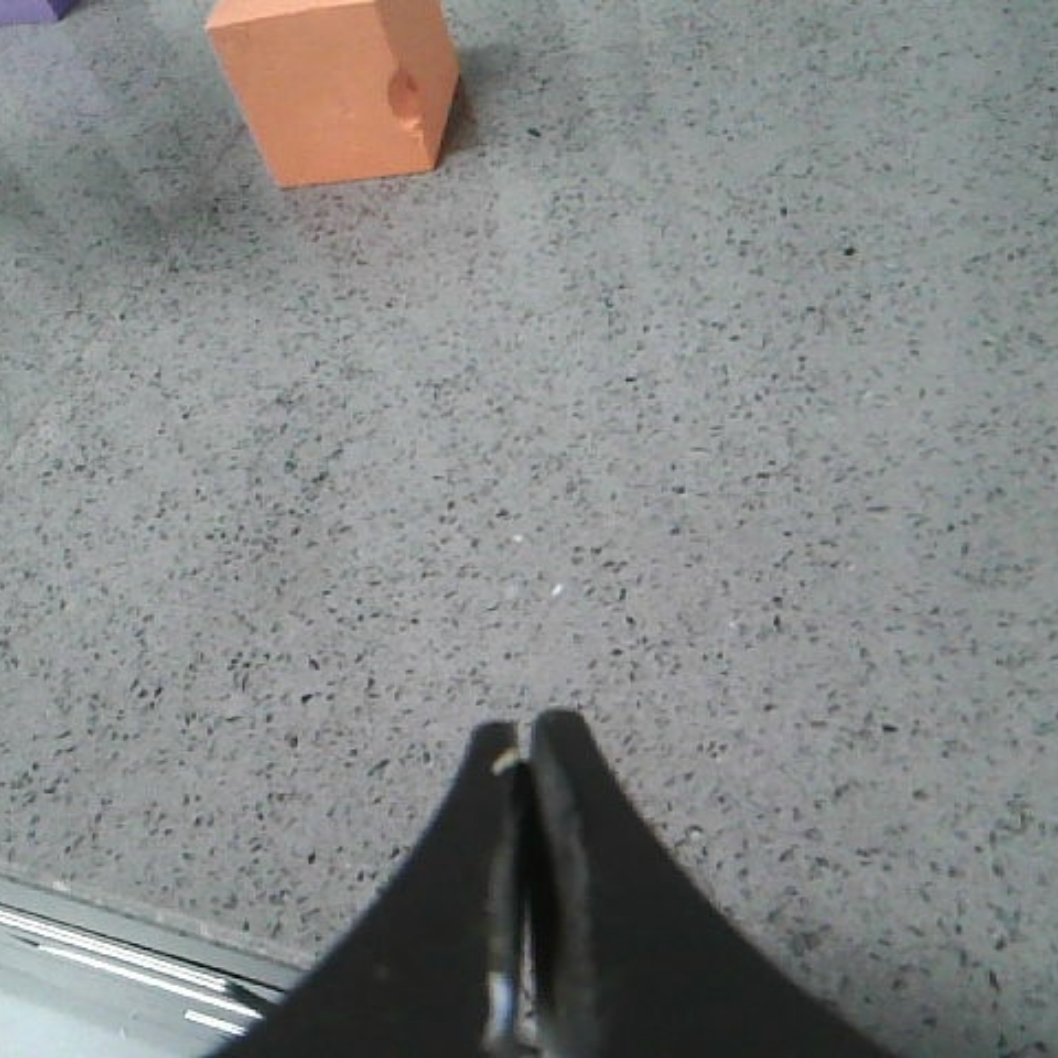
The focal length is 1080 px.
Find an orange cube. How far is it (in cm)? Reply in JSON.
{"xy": [342, 82], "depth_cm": 35.5}
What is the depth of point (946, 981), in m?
0.193
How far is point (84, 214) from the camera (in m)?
0.414
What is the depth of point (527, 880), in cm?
9.1
